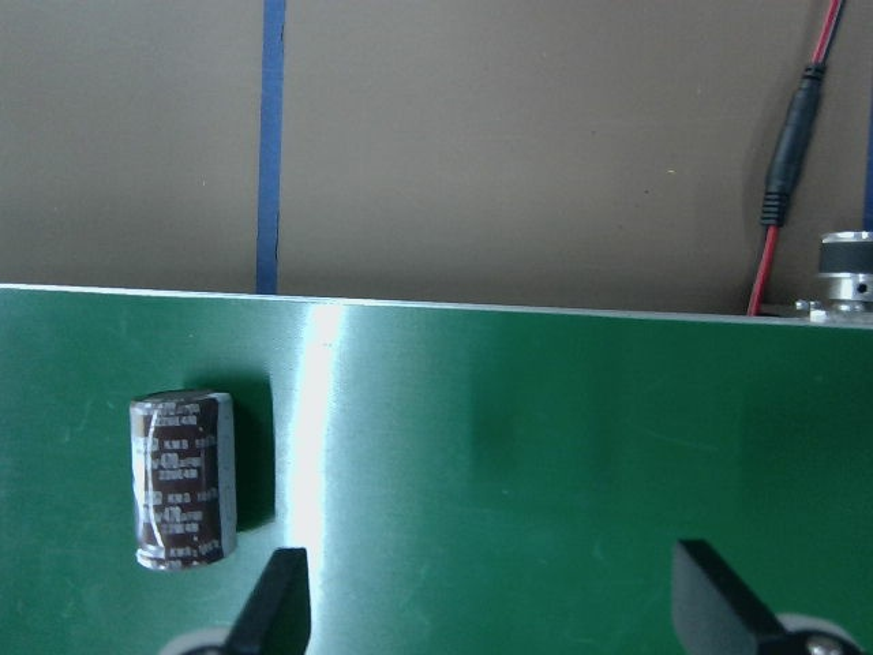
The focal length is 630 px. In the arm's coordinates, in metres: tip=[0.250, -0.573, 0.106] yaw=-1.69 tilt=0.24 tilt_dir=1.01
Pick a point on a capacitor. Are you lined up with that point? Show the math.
Capacitor: pixel (180, 429)
Spot straight below the gripper: (508, 509)
Gap right in the picture: about -0.101 m
Gap up in the picture: about 0.029 m
Picture right, in the arm's axes = (cos(yaw), sin(yaw)) = (cos(-1.69), sin(-1.69)) = (-0.119, -0.993)
Picture up, in the arm's axes = (-sin(yaw), cos(yaw)) = (0.993, -0.119)
Move = gap right * picture right + gap up * picture up = -0.101 * (-0.119, -0.993) + 0.029 * (0.993, -0.119) = (0.041, 0.097) m
Goal = tip + move = (0.250, -0.573) + (0.041, 0.097) = (0.291, -0.476) m
Distance to move = sqrt(0.041^2 + 0.097^2) = 0.105 m
Lined up (within 0.02 m)? 0.105 >= 0.02, so no
